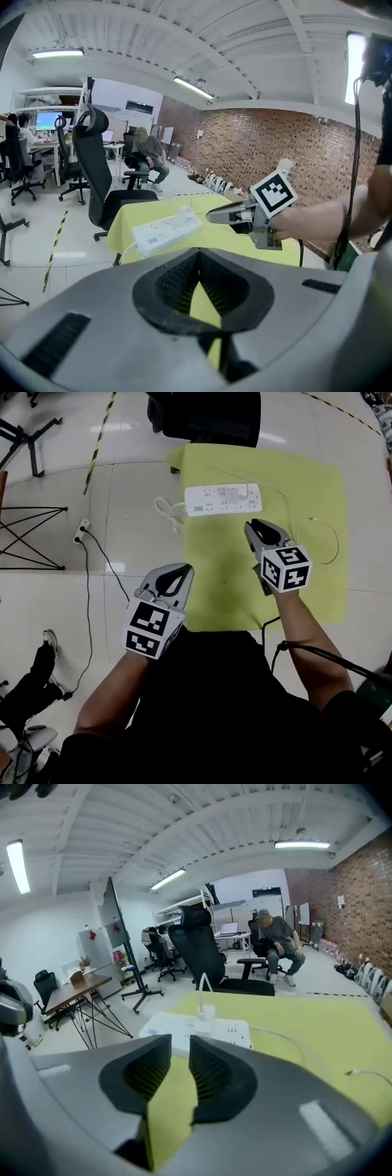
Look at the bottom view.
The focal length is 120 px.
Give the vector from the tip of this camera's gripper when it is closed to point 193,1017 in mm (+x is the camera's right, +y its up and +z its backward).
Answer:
(14, -34, -146)

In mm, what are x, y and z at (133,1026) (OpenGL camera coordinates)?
(-795, -601, -1283)

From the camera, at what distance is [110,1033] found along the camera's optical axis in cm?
115.6

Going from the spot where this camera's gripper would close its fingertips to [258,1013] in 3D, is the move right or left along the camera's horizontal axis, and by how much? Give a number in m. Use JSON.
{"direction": "right", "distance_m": 0.174}

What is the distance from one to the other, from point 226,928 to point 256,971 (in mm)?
1025

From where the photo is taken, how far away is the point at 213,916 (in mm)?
3298

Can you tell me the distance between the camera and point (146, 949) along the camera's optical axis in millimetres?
3502

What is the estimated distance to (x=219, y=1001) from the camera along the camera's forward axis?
33.9cm

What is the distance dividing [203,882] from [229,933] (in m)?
2.546

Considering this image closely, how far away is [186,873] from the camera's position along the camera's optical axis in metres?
2.668

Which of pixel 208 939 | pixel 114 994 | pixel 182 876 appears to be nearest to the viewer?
pixel 208 939

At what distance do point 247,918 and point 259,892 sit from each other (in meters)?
4.290

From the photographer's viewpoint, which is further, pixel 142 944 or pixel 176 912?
pixel 176 912

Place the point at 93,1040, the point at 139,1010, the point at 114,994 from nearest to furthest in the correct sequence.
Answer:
1. the point at 93,1040
2. the point at 139,1010
3. the point at 114,994

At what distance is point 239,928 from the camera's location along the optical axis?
4.020m

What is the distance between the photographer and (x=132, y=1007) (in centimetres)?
168.4

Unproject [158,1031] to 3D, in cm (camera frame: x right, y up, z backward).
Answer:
(-7.8, -10.8, -22.3)

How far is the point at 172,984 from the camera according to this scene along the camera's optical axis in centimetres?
228.7

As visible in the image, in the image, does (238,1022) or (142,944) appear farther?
(142,944)

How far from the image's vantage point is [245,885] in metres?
5.287

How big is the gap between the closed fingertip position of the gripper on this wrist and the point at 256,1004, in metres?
0.267

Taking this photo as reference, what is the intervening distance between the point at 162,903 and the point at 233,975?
3.801 meters

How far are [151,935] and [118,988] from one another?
4.803 feet

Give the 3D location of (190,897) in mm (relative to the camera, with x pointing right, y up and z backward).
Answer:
(-173, 3488, -4263)

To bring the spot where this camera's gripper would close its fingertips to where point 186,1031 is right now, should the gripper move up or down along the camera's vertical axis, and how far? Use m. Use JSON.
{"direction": "down", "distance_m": 0.049}

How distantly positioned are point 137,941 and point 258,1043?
148.82 inches
